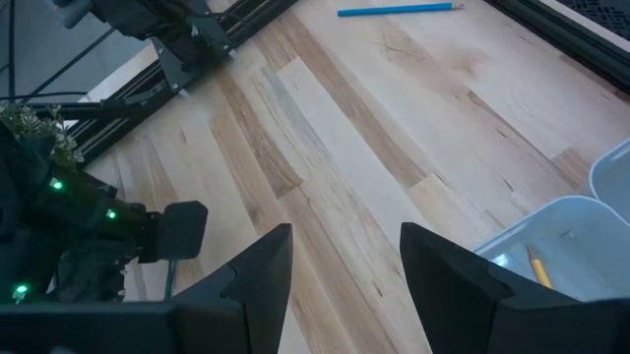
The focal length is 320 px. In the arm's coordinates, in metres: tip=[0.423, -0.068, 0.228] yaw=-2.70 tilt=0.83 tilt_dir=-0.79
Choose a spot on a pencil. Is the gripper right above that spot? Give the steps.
Pencil: pixel (536, 262)
Where the gripper would land: (409, 287)
Error right in the image ≈ 0.114 m
Error up in the image ≈ 0.018 m
Image right, in the arm's axes = (cos(yaw), sin(yaw)) = (cos(-2.70), sin(-2.70)) = (-0.904, -0.427)
Image up, in the arm's axes = (-sin(yaw), cos(yaw)) = (0.427, -0.904)
Move = error right × image right + error up × image up = 0.114 × (-0.904, -0.427) + 0.018 × (0.427, -0.904) = (-0.095, -0.065) m
Goal = tip + move = (0.423, -0.068) + (-0.095, -0.065) = (0.328, -0.133) m
Length of the move = √((-0.095)² + (-0.065)²) = 0.115 m
Lined up (within 0.02 m)? 0.115 ≥ 0.02, so no
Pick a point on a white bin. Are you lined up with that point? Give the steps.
White bin: pixel (576, 232)
Where the gripper would land: (409, 287)
Error right in the image ≈ 0.140 m
Error up in the image ≈ 0.036 m
Image right, in the arm's axes = (cos(yaw), sin(yaw)) = (cos(-2.70), sin(-2.70)) = (-0.904, -0.427)
Image up, in the arm's axes = (-sin(yaw), cos(yaw)) = (0.427, -0.904)
Move = error right × image right + error up × image up = 0.140 × (-0.904, -0.427) + 0.036 × (0.427, -0.904) = (-0.111, -0.092) m
Goal = tip + move = (0.423, -0.068) + (-0.111, -0.092) = (0.312, -0.160) m
Length of the move = √((-0.111)² + (-0.092)²) = 0.144 m
Lined up (within 0.02 m)? 0.144 ≥ 0.02, so no
